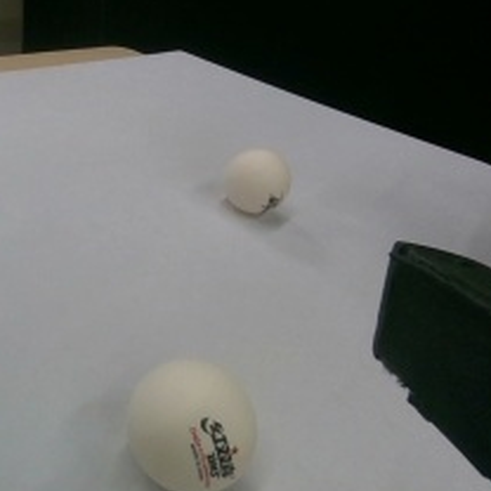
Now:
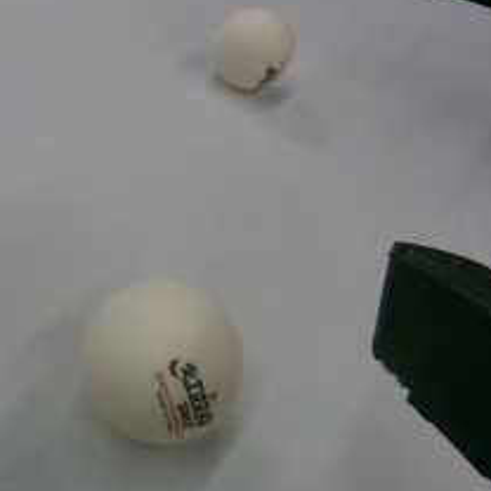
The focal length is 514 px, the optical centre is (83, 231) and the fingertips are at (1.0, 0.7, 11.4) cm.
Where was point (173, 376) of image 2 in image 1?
[204, 431]
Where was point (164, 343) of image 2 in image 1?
[196, 405]
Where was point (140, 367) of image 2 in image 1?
[177, 423]
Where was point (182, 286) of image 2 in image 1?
[208, 365]
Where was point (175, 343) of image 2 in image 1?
[205, 406]
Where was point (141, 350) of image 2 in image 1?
[177, 411]
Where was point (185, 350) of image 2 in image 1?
[213, 412]
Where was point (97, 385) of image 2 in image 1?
[139, 442]
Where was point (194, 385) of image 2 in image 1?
[220, 440]
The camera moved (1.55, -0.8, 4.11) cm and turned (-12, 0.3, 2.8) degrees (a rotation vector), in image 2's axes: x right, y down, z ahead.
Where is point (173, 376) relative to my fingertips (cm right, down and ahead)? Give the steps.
Same point in image 1: (204, 431)
Lens distortion: small
With the camera's turn undone = (204, 431) rotated by (12, -0.3, -2.8) degrees = (201, 309)
Shift in y = 309 − 376 = -67 px
Pixels from centre = 309 − 231 = 78 px
Depth = (focal length × move down − pixels from centre × move ahead) ÷ shift = (514 × (-0.8) − 78 × 4.11) ÷ (-67) = (-411.2 − 320.58) ÷ (-67) = -731.78 ÷ (-67) = 10.9 cm
Right of the camera = (x − centre x) × depth ÷ focal length = (173 − 83) × 10.9 ÷ 514 = 1.9 cm
Down from the camera = (y − centre y) × depth ÷ focal length = (376 − 231) × 10.9 ÷ 514 = 3.1 cm
Offset = (right, down, depth) − fingertips = (1.9, 3.1, 10.9) − (1.0, 0.7, 11.4) = (0.9, 2.4, -0.5) cm
Would the fingertips close on that exact spot? no
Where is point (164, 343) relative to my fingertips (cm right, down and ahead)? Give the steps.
Same point in image 1: (196, 405)
Lens distortion: small
With the camera's turn undone = (196, 405) rotated by (12, -0.3, -2.8) degrees = (194, 286)
Shift in y = 286 − 343 = -57 px
Pixels from centre = 286 − 231 = 55 px
Depth = (focal length × move down − pixels from centre × move ahead) ÷ shift = (514 × (-0.8) − 55 × 4.11) ÷ (-57) = (-411.2 − 226.05) ÷ (-57) = -637.25 ÷ (-57) = 11.2 cm
Right of the camera = (x − centre x) × depth ÷ focal length = (164 − 83) × 11.2 ÷ 514 = 1.8 cm
Down from the camera = (y − centre y) × depth ÷ focal length = (343 − 231) × 11.2 ÷ 514 = 2.4 cm
Offset = (right, down, depth) − fingertips = (1.8, 2.4, 11.2) − (1.0, 0.7, 11.4) = (0.8, 1.7, -0.2) cm
Would the fingertips close on that exact spot? maybe
